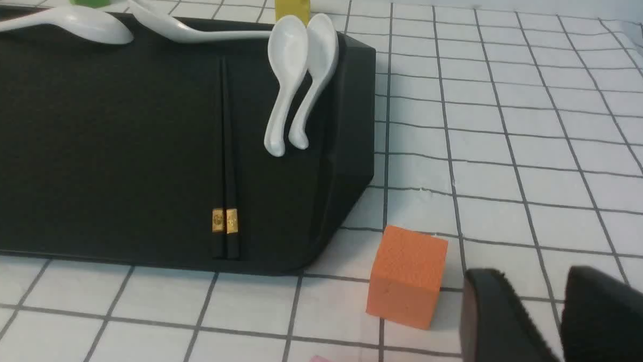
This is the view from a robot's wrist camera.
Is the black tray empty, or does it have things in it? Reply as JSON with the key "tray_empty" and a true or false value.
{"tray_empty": false}

Looking at this photo, what's the depth of point (430, 194)? Roughly is fine. Tell me briefly.
Depth: 12 inches.

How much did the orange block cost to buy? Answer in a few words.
Can't tell from the photo.

Using depth, how far is point (449, 168) from the orange cube at (409, 276)? Roughly is fine. Tell me briefly.
Roughly 5 inches.

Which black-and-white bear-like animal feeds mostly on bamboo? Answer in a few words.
The giant panda

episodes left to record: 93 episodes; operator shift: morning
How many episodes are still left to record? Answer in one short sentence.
There are 93 episodes left to record.

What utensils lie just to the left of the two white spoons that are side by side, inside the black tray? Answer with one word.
Chopsticks

Of point (449, 168) and point (196, 15), is the latter farther from the camera?
Yes.

ok so the orange cube at (409, 276) and point (406, 205), which one is further away from the camera in this shot
Tell me briefly.
My answer is point (406, 205).

